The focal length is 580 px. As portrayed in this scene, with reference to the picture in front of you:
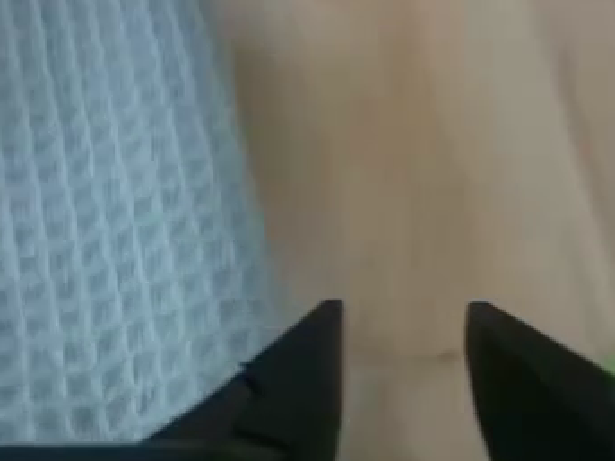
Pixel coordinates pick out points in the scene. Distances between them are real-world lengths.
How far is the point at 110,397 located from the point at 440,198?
0.104 metres

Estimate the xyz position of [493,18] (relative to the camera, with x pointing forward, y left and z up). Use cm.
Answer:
(20.1, -6.7, 7.5)

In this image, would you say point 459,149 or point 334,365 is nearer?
point 334,365

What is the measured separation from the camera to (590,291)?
167 millimetres

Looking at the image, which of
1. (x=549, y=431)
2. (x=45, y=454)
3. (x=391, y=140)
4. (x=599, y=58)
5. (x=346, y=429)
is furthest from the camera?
(x=599, y=58)

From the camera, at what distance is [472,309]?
0.103 metres

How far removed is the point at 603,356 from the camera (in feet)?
0.524

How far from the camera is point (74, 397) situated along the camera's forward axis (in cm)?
14.2

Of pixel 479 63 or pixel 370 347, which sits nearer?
pixel 370 347

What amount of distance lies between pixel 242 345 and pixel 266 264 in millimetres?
22

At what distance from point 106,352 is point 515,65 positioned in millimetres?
156

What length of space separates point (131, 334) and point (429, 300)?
7.8 centimetres

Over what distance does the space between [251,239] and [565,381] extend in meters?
0.102

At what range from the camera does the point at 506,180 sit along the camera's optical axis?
17.7 centimetres

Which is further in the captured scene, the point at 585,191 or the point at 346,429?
the point at 585,191

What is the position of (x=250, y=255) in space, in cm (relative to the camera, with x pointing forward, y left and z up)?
(15.7, 1.5, -0.7)

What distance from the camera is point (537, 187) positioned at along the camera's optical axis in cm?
17.8

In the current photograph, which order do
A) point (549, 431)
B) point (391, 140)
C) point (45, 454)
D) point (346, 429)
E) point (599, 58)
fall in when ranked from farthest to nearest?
point (599, 58)
point (391, 140)
point (346, 429)
point (549, 431)
point (45, 454)

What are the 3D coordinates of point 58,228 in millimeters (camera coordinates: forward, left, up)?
(154, 63, 0)

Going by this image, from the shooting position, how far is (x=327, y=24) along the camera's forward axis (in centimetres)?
19.0

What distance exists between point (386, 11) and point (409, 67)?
0.023 m

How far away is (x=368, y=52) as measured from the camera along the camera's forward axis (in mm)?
188

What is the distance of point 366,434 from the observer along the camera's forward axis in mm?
145
